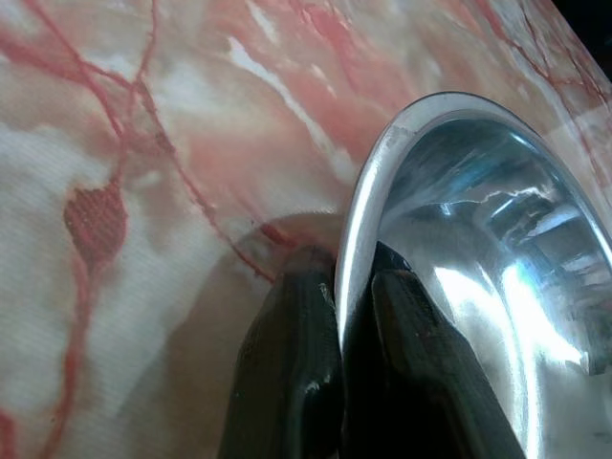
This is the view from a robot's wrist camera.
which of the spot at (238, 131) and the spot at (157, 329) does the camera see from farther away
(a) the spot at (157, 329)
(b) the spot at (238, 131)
(b)
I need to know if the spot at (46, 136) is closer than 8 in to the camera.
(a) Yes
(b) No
(a)
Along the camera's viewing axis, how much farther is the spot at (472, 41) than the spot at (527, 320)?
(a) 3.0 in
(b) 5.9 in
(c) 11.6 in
(b)
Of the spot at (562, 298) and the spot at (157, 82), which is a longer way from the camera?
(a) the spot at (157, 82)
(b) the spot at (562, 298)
(b)
